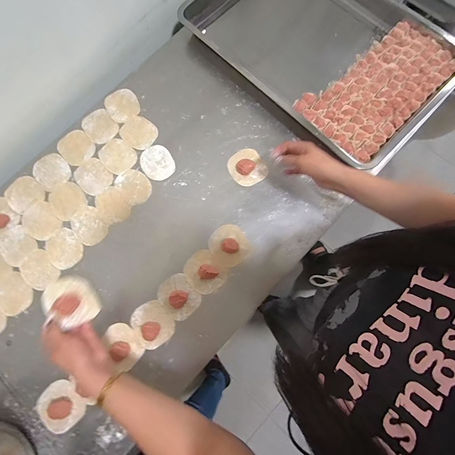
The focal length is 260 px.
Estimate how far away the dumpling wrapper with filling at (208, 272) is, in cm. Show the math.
Edge pixels: (190, 256), (219, 288)
Real size ≈ 8.7 cm
Apparent size = √((219 - 190)² + (288 - 256)²) = 43 px
Distance from the camera = focal length × real size / apparent size = 260 × 8.7 / 43 = 52.6 cm
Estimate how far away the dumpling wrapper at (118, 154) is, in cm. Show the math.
Edge pixels: (105, 144), (130, 169)
Real size ≈ 8.1 cm
Apparent size = √((130 - 105)² + (169 - 144)²) = 35 px
Distance from the camera = focal length × real size / apparent size = 260 × 8.1 / 35 = 60.2 cm
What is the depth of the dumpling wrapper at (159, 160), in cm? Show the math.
Edge pixels: (157, 144), (157, 181)
Real size ≈ 8.4 cm
Apparent size = 181 - 144 = 37 px
Distance from the camera = focal length × real size / apparent size = 260 × 8.4 / 37 = 59.0 cm
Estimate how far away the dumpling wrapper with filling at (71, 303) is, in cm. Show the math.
Edge pixels: (41, 303), (101, 303)
Real size ≈ 10.3 cm
Apparent size = 101 - 41 = 60 px
Distance from the camera = focal length × real size / apparent size = 260 × 10.3 / 60 = 44.6 cm
